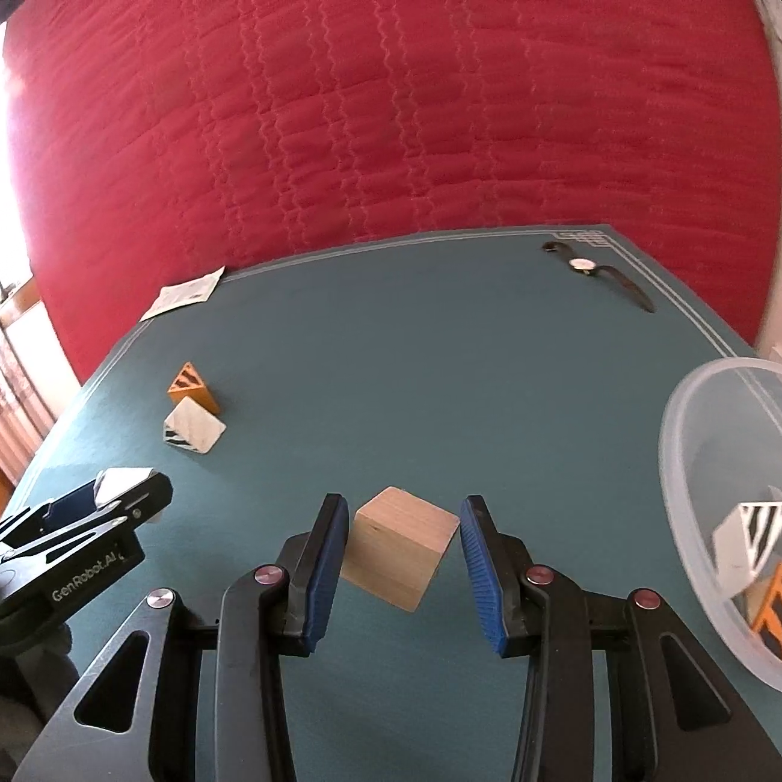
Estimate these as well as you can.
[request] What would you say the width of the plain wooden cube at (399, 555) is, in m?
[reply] Approximately 0.031 meters.
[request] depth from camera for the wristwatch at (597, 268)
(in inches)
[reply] The camera is 13.6 inches from the wristwatch at (597, 268).
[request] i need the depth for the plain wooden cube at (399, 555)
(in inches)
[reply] I'd estimate 4.4 inches.
